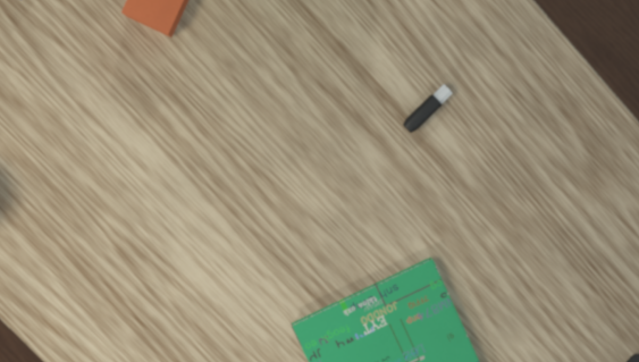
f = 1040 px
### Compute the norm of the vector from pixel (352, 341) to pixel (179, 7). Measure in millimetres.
354 mm

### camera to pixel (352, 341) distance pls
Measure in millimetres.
1010 mm

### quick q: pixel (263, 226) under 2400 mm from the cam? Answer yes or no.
Yes

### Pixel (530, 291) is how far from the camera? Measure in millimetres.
1033 mm

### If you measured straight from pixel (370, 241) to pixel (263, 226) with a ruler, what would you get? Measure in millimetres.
105 mm

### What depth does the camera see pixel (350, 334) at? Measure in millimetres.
1009 mm

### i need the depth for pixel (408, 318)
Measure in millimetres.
1012 mm

